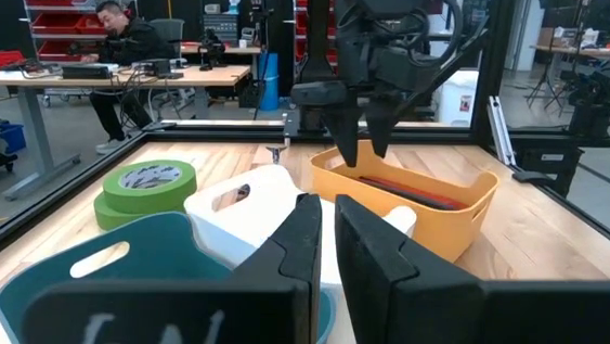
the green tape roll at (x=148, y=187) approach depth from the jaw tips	31.2 cm.
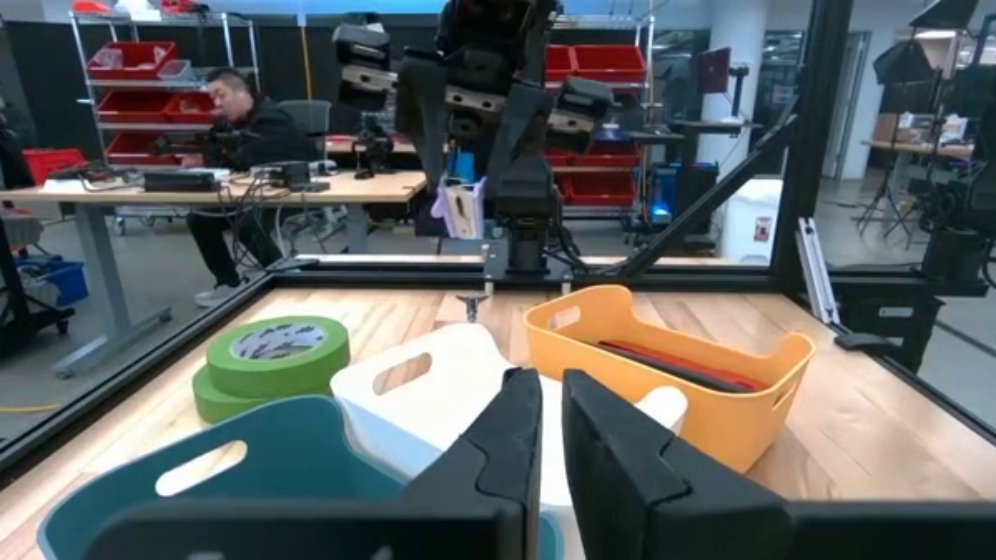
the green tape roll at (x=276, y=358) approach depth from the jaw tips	31.1 cm.
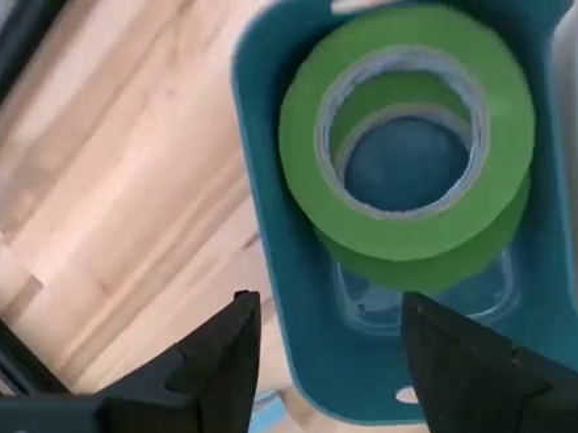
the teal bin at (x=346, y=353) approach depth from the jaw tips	11.6 cm.
